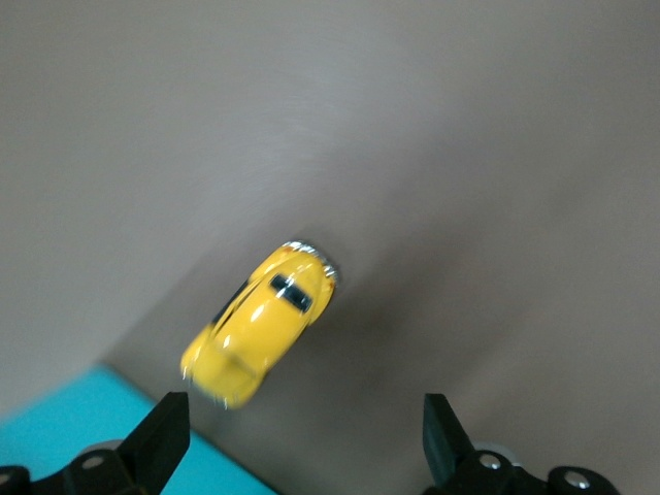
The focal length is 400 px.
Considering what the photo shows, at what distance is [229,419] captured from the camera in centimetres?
24.8

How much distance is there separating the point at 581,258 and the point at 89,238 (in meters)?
0.29

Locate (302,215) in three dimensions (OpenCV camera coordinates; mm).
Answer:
(-18, -21, 232)

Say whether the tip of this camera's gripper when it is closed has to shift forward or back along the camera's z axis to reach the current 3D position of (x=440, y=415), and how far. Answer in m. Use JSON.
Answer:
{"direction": "back", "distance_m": 0.033}

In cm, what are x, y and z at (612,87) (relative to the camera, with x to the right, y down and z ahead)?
(15.9, -9.4, 22.6)

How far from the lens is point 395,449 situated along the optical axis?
254mm

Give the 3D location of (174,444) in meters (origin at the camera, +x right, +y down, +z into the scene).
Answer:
(-0.055, 0.067, 0.137)

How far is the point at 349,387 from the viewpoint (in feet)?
0.81

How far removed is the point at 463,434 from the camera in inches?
4.71

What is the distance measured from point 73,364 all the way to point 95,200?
0.10 metres

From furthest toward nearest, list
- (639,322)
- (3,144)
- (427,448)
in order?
(639,322), (3,144), (427,448)

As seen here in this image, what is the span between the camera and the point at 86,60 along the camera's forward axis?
21.7 cm

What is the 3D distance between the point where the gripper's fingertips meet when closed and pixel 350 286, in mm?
88

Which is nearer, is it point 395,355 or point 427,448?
point 427,448

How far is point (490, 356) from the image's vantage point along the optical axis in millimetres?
247

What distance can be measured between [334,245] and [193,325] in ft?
0.32

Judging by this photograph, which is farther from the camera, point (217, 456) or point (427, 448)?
point (217, 456)

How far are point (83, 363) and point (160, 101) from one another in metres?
0.16

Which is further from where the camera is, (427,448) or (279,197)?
(279,197)

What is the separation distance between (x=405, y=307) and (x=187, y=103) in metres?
0.17

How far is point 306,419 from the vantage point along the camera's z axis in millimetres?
249

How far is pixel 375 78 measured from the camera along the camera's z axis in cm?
22.3

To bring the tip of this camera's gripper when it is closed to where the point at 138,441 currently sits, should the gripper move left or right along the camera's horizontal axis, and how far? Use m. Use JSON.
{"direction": "left", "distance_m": 0.046}

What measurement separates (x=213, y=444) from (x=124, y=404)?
62 millimetres

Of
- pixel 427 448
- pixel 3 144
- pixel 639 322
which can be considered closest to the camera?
pixel 427 448

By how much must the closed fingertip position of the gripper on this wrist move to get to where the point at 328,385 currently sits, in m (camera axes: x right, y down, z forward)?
(0.007, 0.020, 0.082)

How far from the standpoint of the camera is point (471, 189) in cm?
23.2
